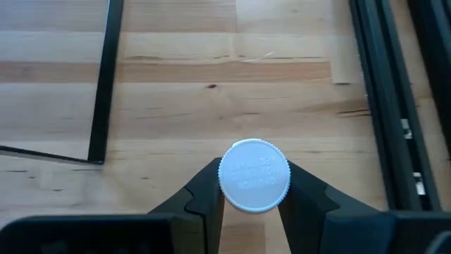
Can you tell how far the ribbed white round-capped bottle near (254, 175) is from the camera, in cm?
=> 8.0 cm.
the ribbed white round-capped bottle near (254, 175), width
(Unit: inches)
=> 1.0 in.
